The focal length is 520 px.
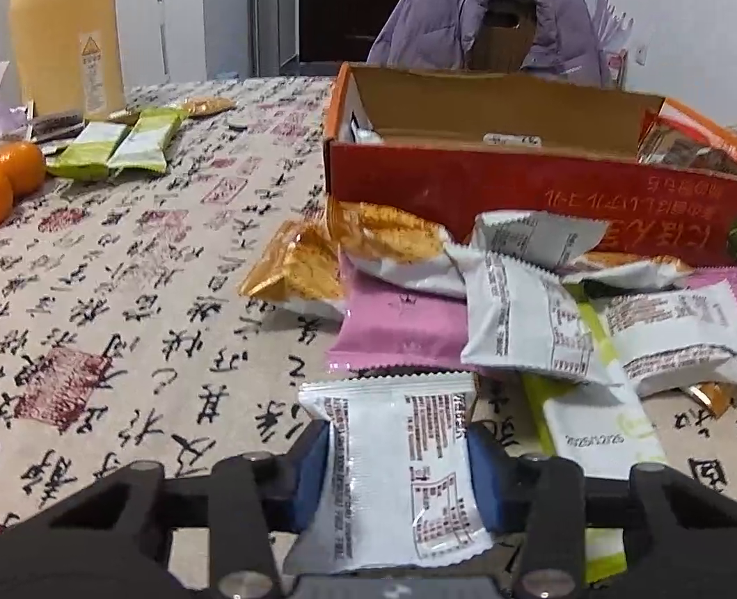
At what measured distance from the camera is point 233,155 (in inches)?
17.26

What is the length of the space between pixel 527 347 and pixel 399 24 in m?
1.199

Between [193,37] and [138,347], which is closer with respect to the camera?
[138,347]

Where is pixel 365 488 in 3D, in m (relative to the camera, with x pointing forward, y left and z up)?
(0.132, 0.001, -0.050)

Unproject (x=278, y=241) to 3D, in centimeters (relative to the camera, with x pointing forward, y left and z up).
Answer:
(26.0, 4.6, 2.9)

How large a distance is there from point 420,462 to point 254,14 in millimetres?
3852

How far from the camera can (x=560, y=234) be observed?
23.4 cm

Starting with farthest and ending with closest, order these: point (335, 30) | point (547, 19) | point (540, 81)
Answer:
point (335, 30), point (547, 19), point (540, 81)

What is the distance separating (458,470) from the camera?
5.25 inches

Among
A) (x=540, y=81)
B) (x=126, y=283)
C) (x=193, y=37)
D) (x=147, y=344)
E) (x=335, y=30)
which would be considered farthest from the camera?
(x=335, y=30)

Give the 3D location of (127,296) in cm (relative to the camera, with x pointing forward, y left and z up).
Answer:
(26.8, 13.4, 0.2)

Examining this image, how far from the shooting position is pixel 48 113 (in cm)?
50.5

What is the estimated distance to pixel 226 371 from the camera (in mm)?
223

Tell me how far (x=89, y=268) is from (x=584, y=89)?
45.0 cm

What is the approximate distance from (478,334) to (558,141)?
376mm

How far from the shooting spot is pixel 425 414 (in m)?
0.147

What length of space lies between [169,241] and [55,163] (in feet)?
0.571

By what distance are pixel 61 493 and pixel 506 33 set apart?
128.3cm

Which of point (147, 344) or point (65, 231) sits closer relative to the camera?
point (147, 344)

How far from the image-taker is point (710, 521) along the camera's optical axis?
0.069 m

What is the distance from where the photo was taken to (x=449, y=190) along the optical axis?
0.881 feet

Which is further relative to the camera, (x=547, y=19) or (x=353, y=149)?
(x=547, y=19)

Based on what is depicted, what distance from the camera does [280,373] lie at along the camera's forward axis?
22.3 cm
